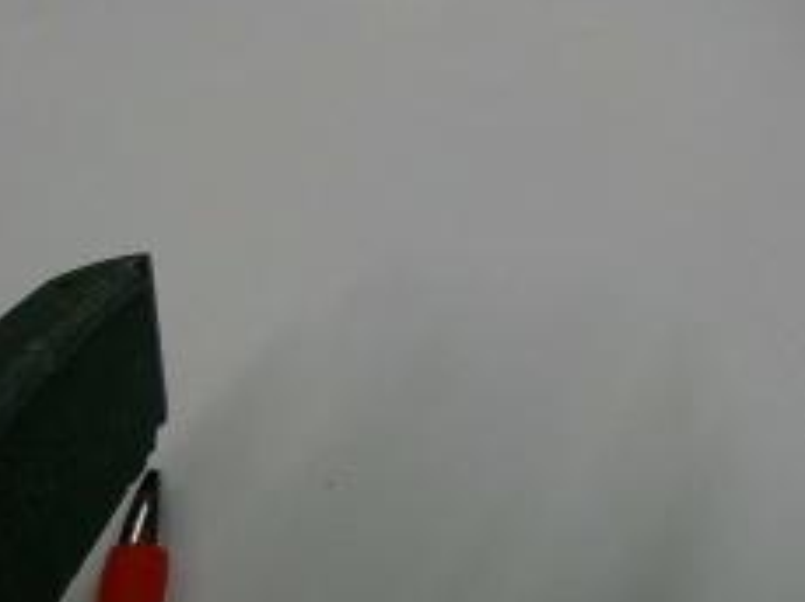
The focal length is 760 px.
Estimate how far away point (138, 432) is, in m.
0.087
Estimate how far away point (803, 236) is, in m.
0.208
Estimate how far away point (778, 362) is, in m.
0.181
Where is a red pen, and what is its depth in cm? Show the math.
Location: (134, 572)
Opposite edges: (105, 560), (167, 572)
Apparent span = sqrt((167 - 105)^2 + (572 - 560)^2) = 63 px
Physical span ≈ 1.2 cm
Distance from the camera = focal length * physical span / apparent span = 760 * 1.2 / 63 = 14.5 cm
